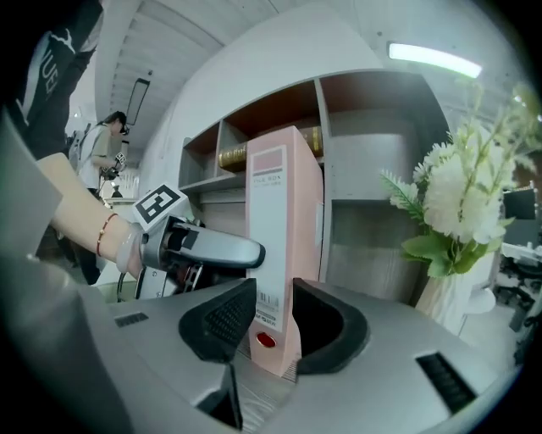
Q1. what depth is the box file at
A1. 10.7 centimeters

